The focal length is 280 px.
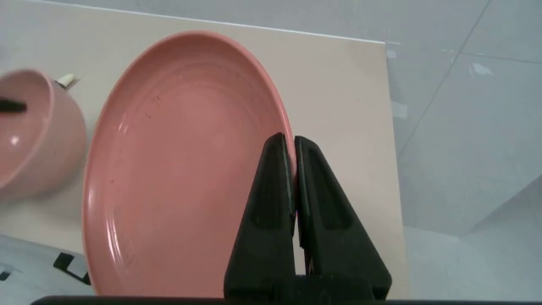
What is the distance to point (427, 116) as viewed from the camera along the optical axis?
0.77 m

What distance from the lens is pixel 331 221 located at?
0.257 ft

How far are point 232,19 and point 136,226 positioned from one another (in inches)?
25.09

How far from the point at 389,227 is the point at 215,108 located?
0.30 m

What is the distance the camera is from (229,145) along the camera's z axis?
14.8cm

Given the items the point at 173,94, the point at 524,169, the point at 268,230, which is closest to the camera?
the point at 268,230

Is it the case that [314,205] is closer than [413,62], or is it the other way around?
[314,205]

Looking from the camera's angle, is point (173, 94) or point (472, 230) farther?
point (472, 230)

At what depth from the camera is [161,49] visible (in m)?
0.15

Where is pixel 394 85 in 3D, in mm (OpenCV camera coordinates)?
(323, -172, 721)

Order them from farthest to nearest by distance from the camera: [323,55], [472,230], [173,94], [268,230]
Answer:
[472,230], [323,55], [173,94], [268,230]

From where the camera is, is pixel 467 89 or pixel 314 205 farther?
pixel 467 89

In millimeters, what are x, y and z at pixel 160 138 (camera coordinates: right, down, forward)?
(-70, -8, 175)

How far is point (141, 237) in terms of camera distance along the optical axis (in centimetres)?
17.2

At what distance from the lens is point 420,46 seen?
64.0 centimetres

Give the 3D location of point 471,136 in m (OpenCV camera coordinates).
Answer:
(0.579, -0.041, 0.794)

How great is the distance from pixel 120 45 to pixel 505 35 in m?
0.86

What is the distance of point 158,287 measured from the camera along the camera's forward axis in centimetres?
15.6

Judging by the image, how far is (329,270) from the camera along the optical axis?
0.07m

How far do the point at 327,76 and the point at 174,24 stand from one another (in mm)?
420

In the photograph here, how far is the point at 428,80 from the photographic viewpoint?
69.7cm

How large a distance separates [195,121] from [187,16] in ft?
2.17

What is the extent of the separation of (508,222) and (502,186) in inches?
14.96
